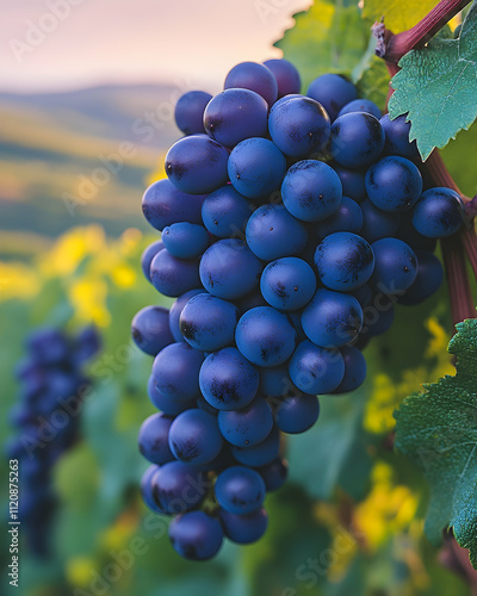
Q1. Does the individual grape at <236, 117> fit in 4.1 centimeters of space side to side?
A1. yes

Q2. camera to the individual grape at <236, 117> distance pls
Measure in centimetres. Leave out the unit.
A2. 22

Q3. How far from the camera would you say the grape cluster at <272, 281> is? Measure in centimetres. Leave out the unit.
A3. 22

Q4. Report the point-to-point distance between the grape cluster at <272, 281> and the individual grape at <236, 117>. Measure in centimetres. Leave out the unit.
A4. 4

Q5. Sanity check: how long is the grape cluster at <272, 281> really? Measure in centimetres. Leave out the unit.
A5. 13

